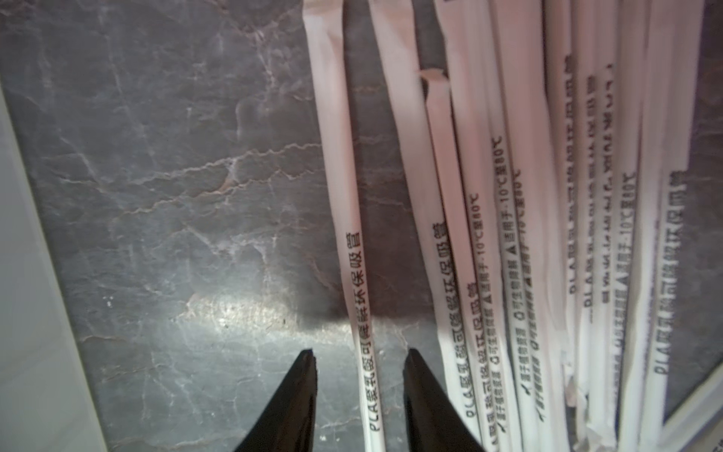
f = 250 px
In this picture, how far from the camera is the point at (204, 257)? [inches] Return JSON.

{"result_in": 4.2}

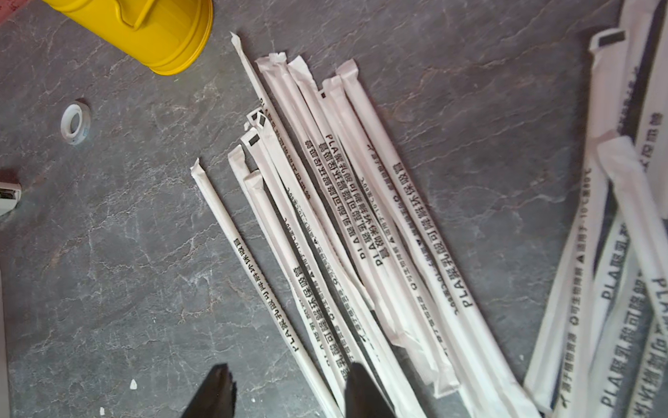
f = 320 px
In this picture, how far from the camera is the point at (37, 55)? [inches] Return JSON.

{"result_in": 14.8}

